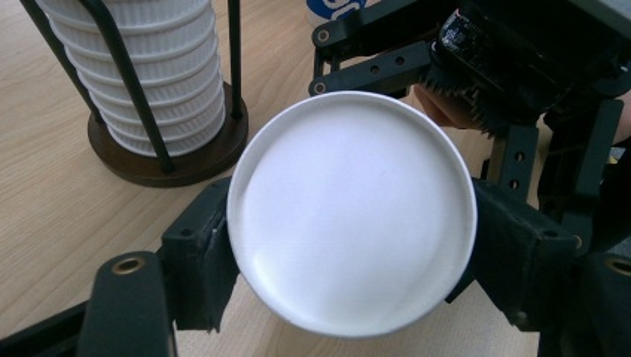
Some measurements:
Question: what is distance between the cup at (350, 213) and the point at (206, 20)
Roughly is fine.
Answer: I'd say 0.14 m.

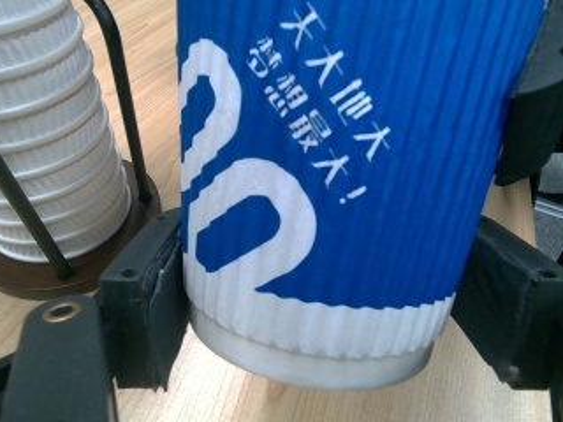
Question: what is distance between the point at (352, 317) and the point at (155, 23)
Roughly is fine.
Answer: I'd say 0.47 m.

